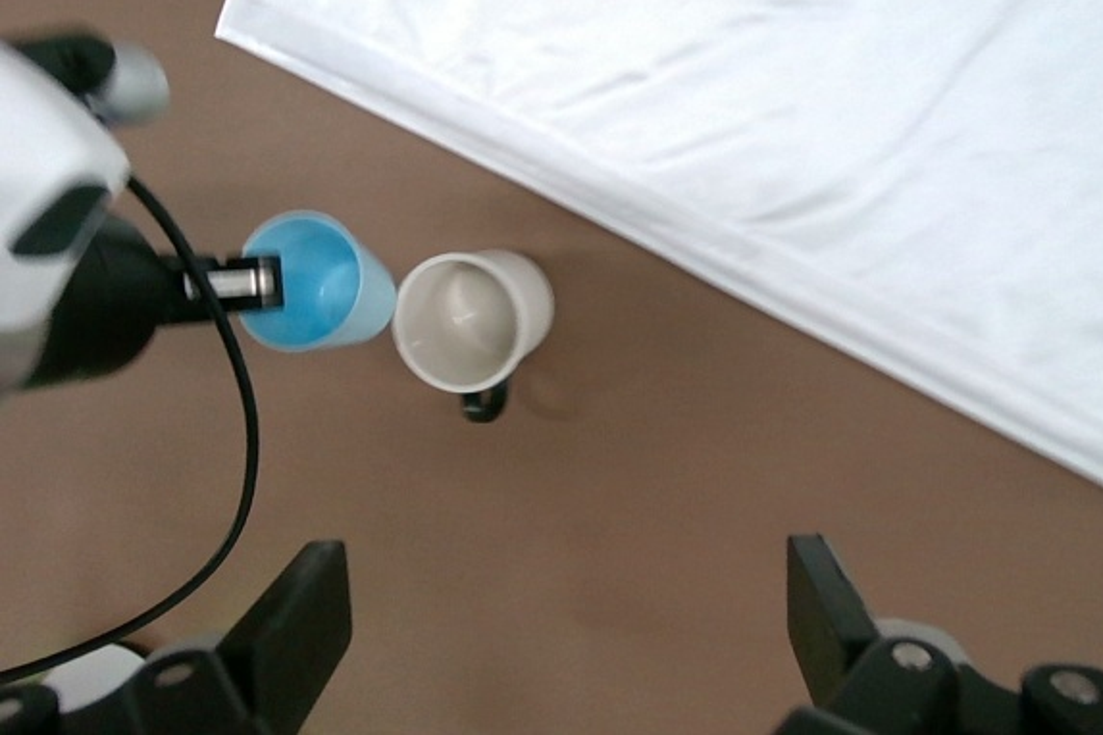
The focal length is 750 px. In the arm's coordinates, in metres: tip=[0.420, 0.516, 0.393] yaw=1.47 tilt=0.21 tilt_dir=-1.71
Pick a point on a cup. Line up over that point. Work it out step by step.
Cup: at (472, 312)
Going straight down, the gripper lands at: (715, 299)
Offset right in the image ≈ -0.175 m
Offset up in the image ≈ -0.008 m
Image right, in the arm's axes = (cos(yaw), sin(yaw)) = (cos(1.47), sin(1.47)) = (0.101, 0.995)
Image up, in the arm's axes = (-sin(yaw), cos(yaw)) = (-0.995, 0.101)
Move = offset right * image right + offset up * image up = -0.175 * (0.101, 0.995) + (-0.008) * (-0.995, 0.101) = (-0.010, -0.175) m
New position = tip + move = (0.420, 0.516) + (-0.010, -0.175) = (0.410, 0.341) m
Distance to move = sqrt((-0.010)^2 + (-0.175)^2) = 0.175 m
Lined up before the move (within 0.02 m)? 0.175 >= 0.02, so no
